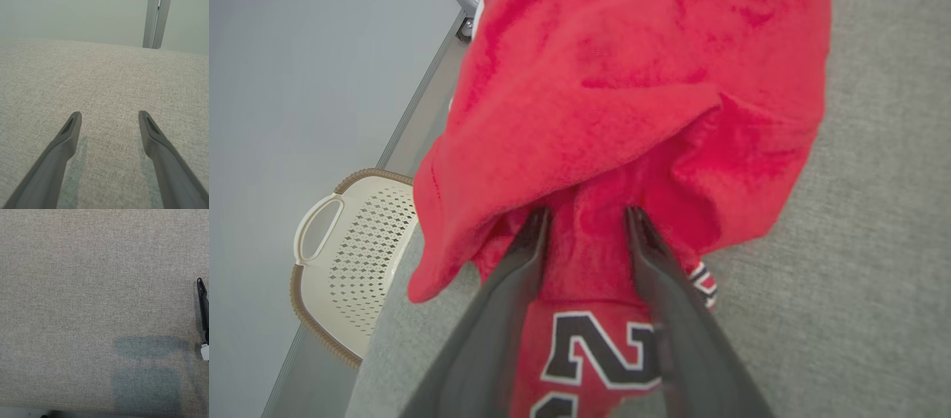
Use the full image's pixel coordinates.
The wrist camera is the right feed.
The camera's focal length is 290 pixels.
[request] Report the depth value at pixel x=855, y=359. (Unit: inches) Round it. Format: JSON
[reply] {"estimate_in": 3}
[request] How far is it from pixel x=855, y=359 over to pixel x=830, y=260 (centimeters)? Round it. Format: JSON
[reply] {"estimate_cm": 3}
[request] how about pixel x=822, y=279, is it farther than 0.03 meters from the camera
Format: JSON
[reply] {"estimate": true}
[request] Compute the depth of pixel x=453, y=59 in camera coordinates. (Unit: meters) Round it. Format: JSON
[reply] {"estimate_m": 0.56}
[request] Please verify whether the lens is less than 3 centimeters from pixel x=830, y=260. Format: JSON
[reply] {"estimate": false}
